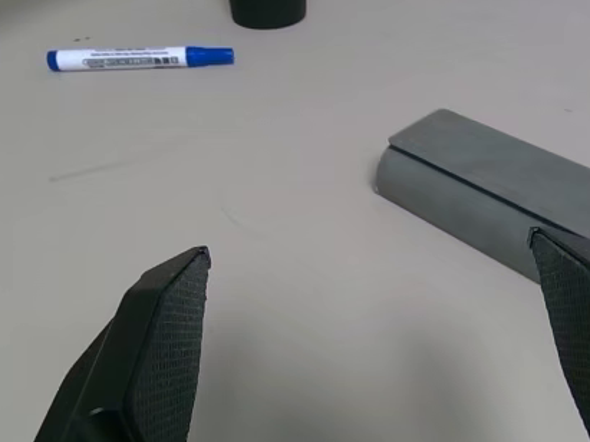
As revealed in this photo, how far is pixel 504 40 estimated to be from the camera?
0.397 metres

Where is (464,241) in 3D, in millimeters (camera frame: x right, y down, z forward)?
(76, 9, 250)

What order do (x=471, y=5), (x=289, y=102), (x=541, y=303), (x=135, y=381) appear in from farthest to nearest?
1. (x=471, y=5)
2. (x=289, y=102)
3. (x=541, y=303)
4. (x=135, y=381)

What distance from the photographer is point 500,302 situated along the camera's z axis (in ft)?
0.732

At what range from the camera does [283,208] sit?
10.65 inches

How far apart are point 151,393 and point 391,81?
0.309m

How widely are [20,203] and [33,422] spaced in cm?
12.1

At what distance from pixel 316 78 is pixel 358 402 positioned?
237mm

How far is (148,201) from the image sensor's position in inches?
10.80

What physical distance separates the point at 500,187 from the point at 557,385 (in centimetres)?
7.9

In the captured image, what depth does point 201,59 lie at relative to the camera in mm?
373

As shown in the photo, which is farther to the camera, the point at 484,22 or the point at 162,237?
the point at 484,22

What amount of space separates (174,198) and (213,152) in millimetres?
42

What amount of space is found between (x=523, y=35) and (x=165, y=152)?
27.5 cm

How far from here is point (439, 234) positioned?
25.4 cm

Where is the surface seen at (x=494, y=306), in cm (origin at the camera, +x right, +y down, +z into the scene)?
(8.0, 3.4, 22.2)

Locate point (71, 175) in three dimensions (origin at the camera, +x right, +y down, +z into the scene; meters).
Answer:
(-0.113, -0.023, 0.290)

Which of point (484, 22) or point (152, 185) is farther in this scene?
point (484, 22)

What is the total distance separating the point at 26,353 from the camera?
0.211 metres

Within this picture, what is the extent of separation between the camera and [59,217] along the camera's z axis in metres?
0.266

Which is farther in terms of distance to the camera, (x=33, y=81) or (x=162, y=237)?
(x=33, y=81)

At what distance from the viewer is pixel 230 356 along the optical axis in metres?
0.206

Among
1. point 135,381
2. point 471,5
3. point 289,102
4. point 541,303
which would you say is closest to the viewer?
point 135,381
